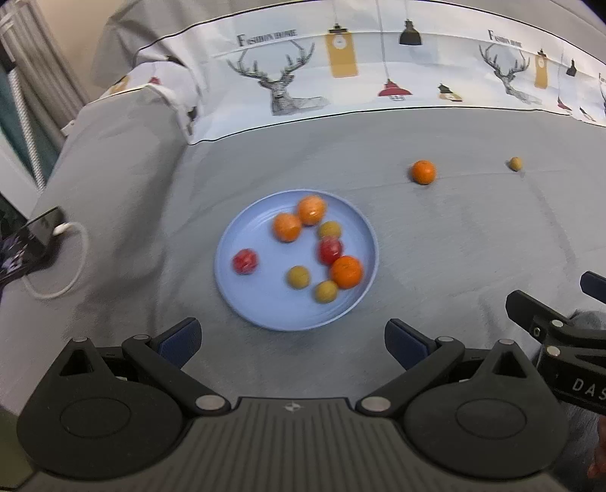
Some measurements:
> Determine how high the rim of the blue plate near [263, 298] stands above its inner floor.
About 22 millimetres.
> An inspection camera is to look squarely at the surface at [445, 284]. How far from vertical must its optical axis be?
About 0 deg.
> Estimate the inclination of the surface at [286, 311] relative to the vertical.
About 82 deg.
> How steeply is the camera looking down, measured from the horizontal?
About 58 deg.
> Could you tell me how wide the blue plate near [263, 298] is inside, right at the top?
About 190 millimetres.
